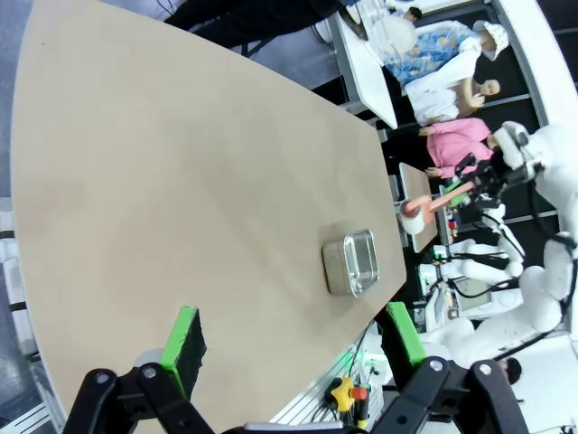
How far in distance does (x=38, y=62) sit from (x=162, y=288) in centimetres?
27.7

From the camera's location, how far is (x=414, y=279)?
1980 mm

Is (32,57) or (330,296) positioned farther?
(330,296)

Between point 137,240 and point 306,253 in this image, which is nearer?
point 137,240

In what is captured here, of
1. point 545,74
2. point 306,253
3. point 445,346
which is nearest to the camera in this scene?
point 306,253

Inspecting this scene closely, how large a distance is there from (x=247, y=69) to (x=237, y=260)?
338 mm

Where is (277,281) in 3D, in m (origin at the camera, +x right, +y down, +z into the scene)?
(-0.017, 0.094, 0.510)

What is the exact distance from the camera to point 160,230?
344mm

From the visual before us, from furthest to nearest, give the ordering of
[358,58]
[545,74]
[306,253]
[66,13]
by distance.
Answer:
[545,74] > [358,58] > [306,253] > [66,13]

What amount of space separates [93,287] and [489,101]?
4.696 meters

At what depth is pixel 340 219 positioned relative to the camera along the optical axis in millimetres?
751

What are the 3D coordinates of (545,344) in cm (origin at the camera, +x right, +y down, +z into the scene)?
(339.3, 160.6, 314.0)

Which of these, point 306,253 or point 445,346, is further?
point 445,346

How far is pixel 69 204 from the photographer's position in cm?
25.7

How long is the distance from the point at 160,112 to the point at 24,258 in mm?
235

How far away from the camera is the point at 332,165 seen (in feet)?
2.532

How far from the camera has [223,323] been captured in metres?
0.398

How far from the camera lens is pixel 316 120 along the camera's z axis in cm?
73.9

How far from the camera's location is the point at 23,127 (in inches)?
8.63

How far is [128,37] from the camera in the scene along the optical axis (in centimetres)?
33.1

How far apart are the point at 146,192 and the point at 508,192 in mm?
4498

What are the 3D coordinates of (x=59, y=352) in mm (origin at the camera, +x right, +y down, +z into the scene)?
(-200, 114, 221)

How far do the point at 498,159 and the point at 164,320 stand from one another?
2.105 ft
